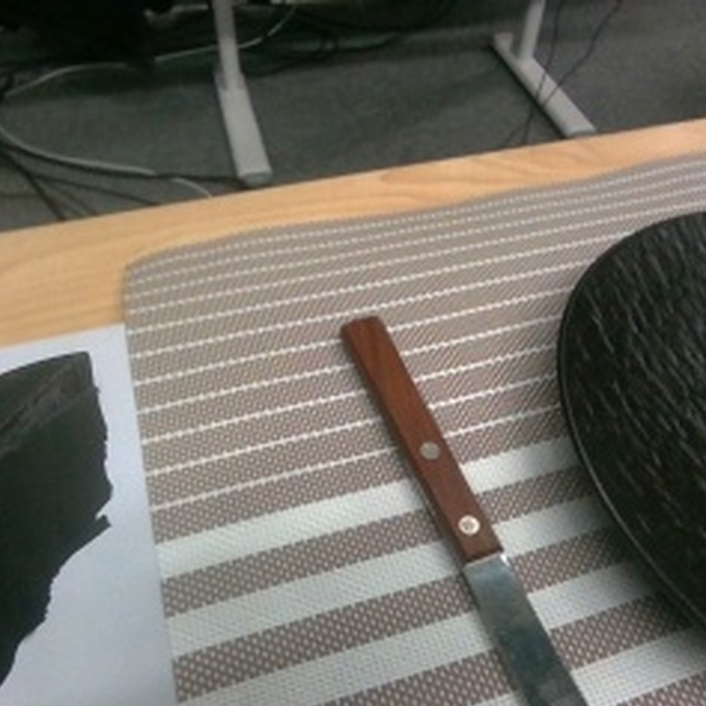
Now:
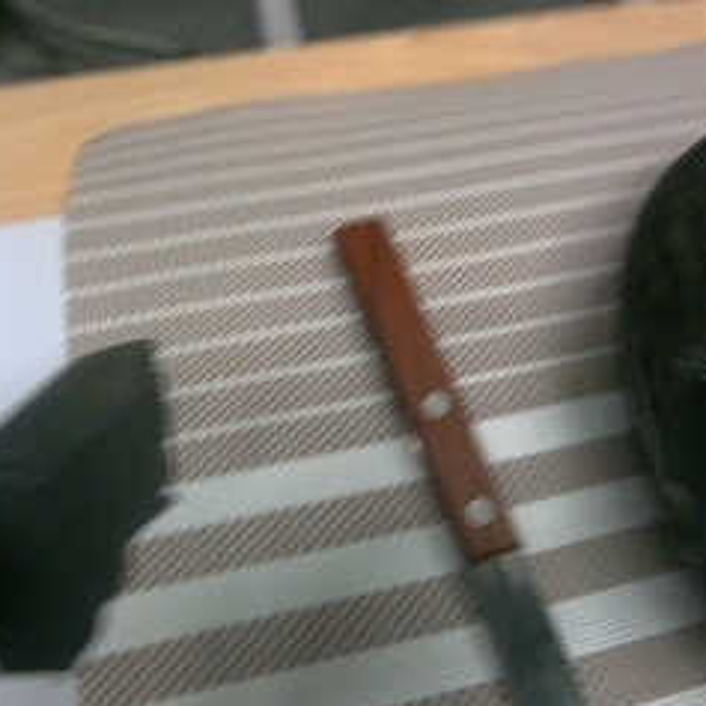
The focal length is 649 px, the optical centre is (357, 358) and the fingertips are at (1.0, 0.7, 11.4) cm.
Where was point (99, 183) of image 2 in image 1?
[148, 296]
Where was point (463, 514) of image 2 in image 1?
[456, 527]
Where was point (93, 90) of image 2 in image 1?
[128, 224]
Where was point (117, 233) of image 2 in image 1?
[168, 335]
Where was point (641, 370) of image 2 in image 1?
[574, 420]
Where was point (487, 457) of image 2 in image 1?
[471, 488]
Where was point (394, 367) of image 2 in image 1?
[395, 426]
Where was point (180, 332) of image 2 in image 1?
[226, 407]
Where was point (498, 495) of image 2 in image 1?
[483, 514]
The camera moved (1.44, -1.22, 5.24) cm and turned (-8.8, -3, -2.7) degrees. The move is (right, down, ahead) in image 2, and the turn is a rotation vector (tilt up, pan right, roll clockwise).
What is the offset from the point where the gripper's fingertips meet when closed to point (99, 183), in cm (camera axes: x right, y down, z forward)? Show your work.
In image 1: (148, 296)
Lens distortion: small
Corrected for the turn = (148, 296) rotated by (8.8, 3, 2.7) degrees = (185, 186)
Parallax in x = 185 - 99 = 86 px
Pixels from centre = 185 - 357 = -172 px
Depth = (focal length * move right - pixels from centre * move ahead) / parallax = (649 * 1.44 - (-172) * 5.24) / 86 = (934.56 - (-901.28)) / 86 = 1835.84 / 86 = 21.3 cm
Right of the camera = (x - centre x) * depth / focal length = (99 - 357) * 21.3 / 649 = -8.5 cm
Down from the camera = (y - centre y) * depth / focal length = (183 - 358) * 21.3 / 649 = -5.7 cm
Offset = (right, down, depth) - fingertips = (-8.5, -5.7, 21.3) - (1.0, 0.7, 11.4) = (-9.5, -6.4, 9.9) cm
Is that point where the fingertips would close? no
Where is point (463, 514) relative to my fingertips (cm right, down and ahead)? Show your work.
In image 1: (456, 527)
Lens distortion: small
Corrected for the turn = (456, 527) rotated by (8.8, 3, 2.7) degrees = (482, 430)
Parallax in y = 430 - 514 = -84 px
Pixels from centre = 430 - 358 = 72 px
Depth = (focal length * move down - pixels from centre * move ahead) / parallax = (649 * (-1.22) - 72 * 5.24) / (-84) = (-791.78 - 377.28) / (-84) = -1169.06 / (-84) = 13.9 cm
Right of the camera = (x - centre x) * depth / focal length = (463 - 357) * 13.9 / 649 = 2.3 cm
Down from the camera = (y - centre y) * depth / focal length = (514 - 358) * 13.9 / 649 = 3.3 cm
Offset = (right, down, depth) - fingertips = (2.3, 3.3, 13.9) - (1.0, 0.7, 11.4) = (1.3, 2.6, 2.5) cm
Is that point where the fingertips would close? no
